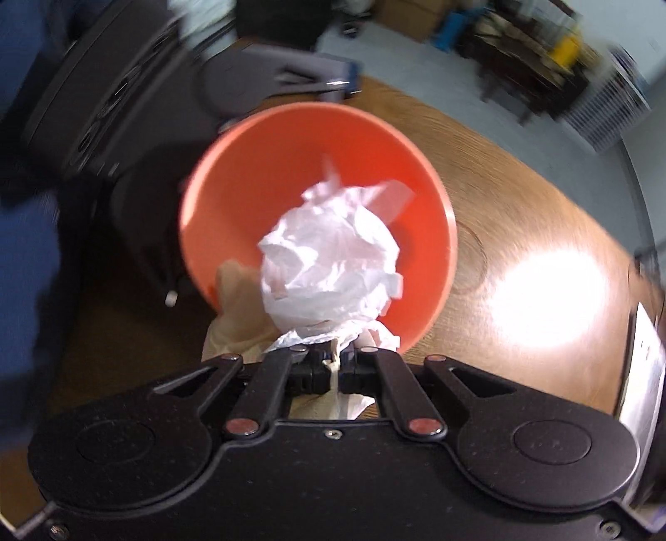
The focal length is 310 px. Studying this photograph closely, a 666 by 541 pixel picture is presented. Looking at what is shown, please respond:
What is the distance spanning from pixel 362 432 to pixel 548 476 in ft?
0.125

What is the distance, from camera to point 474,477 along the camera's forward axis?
0.039 meters

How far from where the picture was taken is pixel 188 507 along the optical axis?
0.033 m

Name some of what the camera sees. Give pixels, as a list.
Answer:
- beige cloth [237, 308]
- orange bowl [267, 175]

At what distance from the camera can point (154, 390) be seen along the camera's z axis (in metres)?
0.065

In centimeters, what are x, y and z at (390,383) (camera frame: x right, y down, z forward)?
(1.6, 3.1, 7.7)

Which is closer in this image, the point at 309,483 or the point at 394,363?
the point at 309,483

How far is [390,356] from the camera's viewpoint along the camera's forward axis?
9.7cm

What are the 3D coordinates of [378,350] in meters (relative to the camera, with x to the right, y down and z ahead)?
(0.016, 0.028, 0.101)

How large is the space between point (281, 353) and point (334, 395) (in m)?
0.022

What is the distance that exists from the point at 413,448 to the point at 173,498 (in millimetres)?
43

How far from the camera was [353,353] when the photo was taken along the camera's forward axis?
10.4cm

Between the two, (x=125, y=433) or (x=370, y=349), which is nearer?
(x=125, y=433)

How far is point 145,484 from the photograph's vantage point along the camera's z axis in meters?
0.035

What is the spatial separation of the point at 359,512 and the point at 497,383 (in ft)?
0.179

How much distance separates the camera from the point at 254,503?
1.44 inches

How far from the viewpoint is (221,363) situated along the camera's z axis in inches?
3.41
